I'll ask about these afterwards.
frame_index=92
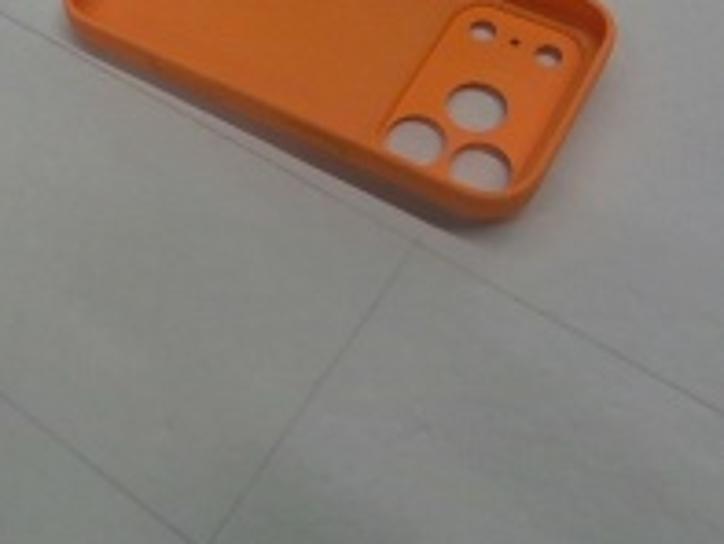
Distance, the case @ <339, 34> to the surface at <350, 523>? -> 139 mm.
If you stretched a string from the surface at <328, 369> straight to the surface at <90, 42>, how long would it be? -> 128 mm.
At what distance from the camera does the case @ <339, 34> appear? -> 239 mm.
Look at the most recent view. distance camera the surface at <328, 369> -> 198 mm.
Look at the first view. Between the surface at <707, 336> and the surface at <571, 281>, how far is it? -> 33 mm.
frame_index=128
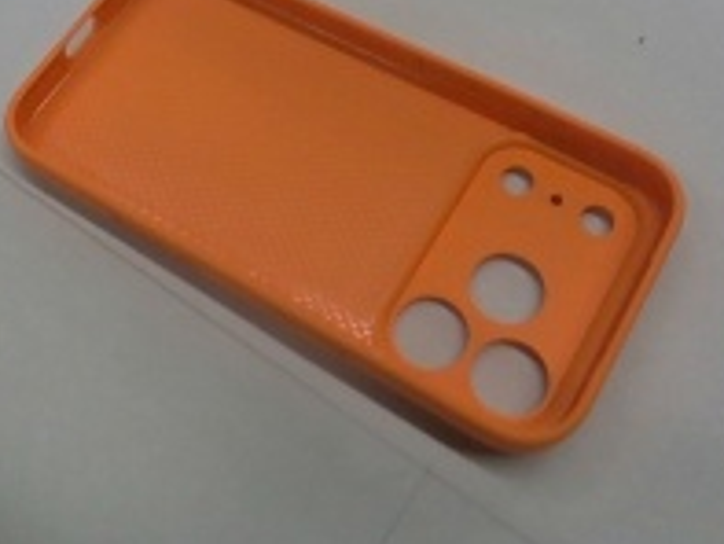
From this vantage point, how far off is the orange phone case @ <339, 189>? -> 197 mm.
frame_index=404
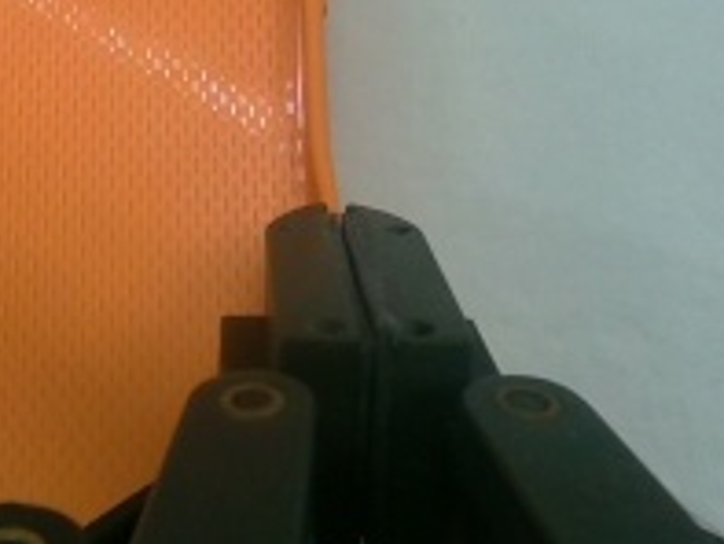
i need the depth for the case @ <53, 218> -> 115 mm.
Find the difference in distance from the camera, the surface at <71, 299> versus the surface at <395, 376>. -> 35 mm.
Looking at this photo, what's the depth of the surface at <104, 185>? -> 116 mm.
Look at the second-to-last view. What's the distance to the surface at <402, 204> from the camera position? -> 196 mm.
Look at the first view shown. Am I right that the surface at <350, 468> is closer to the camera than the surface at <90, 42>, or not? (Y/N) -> Y.
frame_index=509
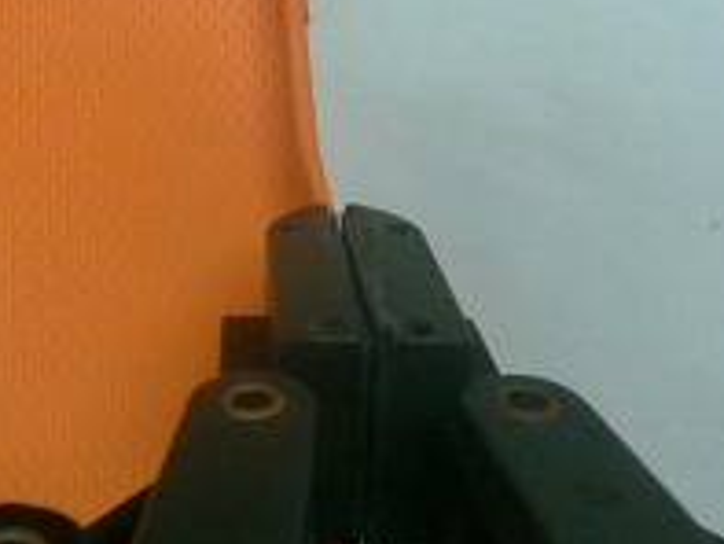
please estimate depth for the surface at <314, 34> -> 309 mm.
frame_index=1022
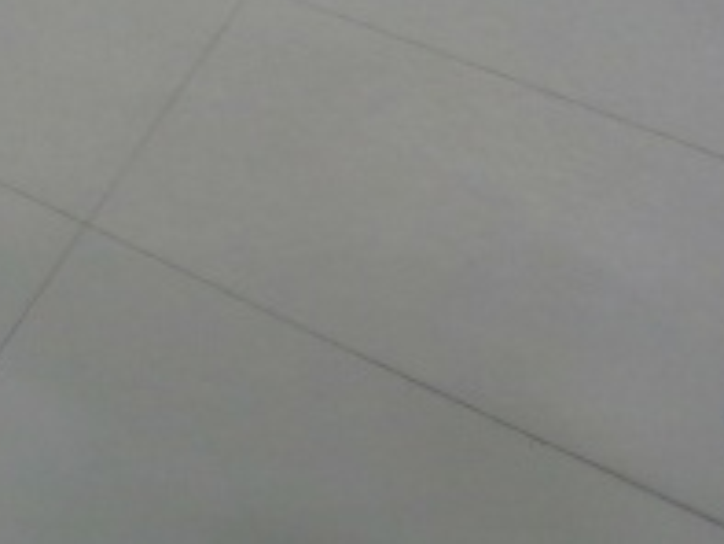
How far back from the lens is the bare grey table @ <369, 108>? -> 223 mm.
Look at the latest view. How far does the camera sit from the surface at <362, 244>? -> 206 mm.
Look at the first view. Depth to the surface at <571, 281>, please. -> 209 mm.
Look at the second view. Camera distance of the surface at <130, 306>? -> 186 mm.
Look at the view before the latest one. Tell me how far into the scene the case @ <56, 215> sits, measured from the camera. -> 105 mm.
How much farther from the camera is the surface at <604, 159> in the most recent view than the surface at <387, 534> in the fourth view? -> 147 mm.
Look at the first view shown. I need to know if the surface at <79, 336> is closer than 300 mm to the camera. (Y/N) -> Y.
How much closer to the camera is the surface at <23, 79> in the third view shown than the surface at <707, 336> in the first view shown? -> 86 mm.
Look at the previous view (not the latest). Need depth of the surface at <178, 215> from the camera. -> 107 mm.
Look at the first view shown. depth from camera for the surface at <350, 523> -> 184 mm.
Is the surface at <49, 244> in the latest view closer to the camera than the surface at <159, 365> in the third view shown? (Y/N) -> N.
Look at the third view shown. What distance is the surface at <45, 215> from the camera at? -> 115 mm.
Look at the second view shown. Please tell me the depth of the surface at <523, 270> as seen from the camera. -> 192 mm.
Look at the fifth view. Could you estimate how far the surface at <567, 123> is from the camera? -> 226 mm.
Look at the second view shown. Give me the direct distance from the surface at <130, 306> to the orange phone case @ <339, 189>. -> 58 mm.
